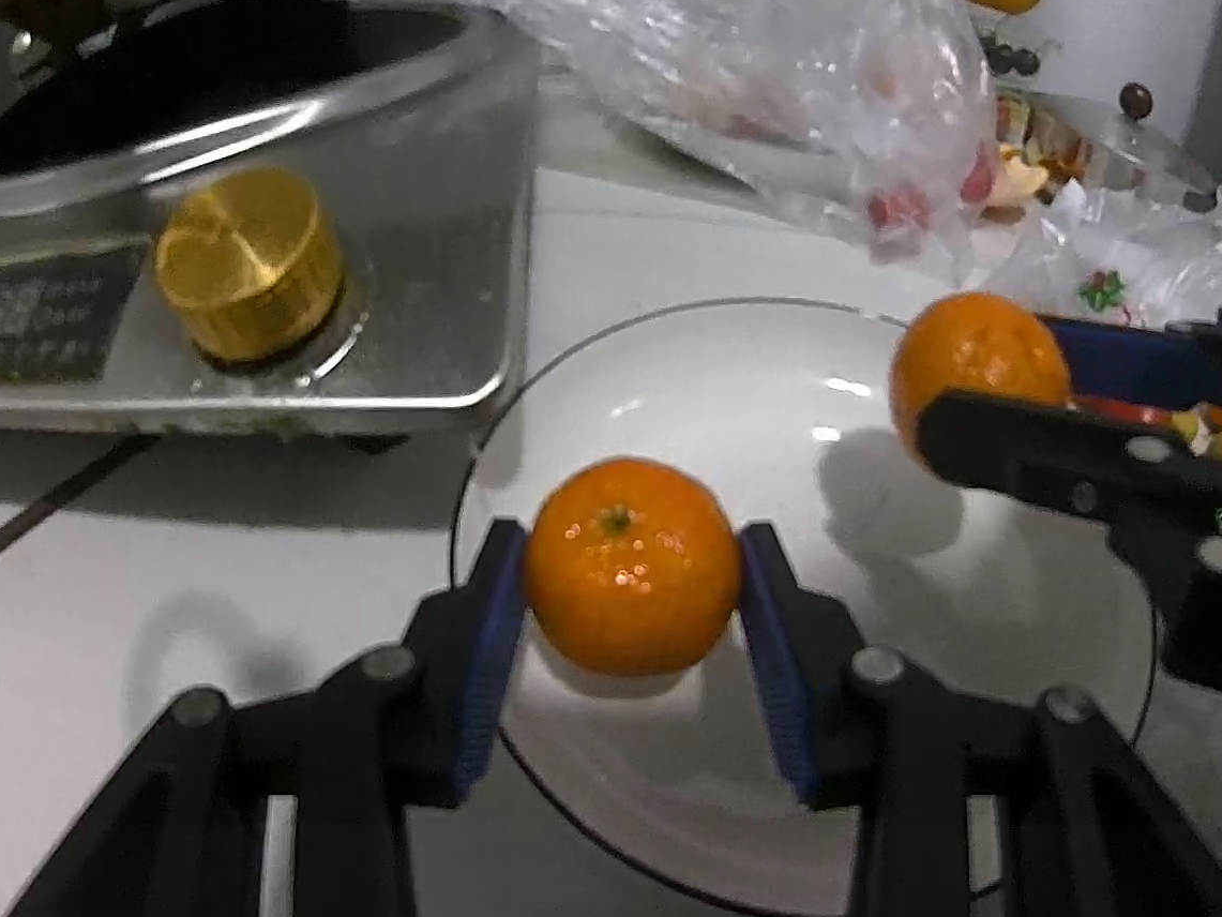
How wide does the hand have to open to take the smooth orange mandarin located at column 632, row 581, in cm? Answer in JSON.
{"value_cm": 3.7}
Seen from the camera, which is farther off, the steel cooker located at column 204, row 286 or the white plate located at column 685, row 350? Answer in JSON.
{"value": "white plate"}
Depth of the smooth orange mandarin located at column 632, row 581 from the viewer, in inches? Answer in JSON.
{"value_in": 3.9}
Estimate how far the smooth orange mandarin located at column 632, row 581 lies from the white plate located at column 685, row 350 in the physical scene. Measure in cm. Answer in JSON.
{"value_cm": 10.9}
